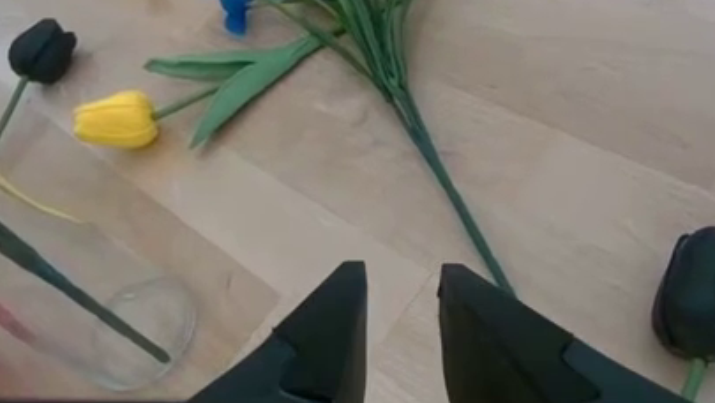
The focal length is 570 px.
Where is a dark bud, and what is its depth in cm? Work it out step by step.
Position in the image: (705, 311)
Endpoints: (706, 228), (706, 359)
Apparent size = 359 - 228 = 131 px
Actual size ~ 4.5 cm
Depth = focal length * actual size / apparent size = 570 * 4.5 / 131 = 19.6 cm
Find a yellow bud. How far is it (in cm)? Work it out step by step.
Position in the image: (115, 124)
Endpoints: (75, 119), (152, 119)
Apparent size = 152 - 75 = 77 px
Actual size ~ 4.2 cm
Depth = focal length * actual size / apparent size = 570 * 4.2 / 77 = 31.1 cm
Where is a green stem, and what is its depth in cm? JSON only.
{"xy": [696, 372], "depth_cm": 19.8}
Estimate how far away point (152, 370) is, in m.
0.262
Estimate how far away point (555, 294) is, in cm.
23.6
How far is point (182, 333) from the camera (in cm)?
26.8
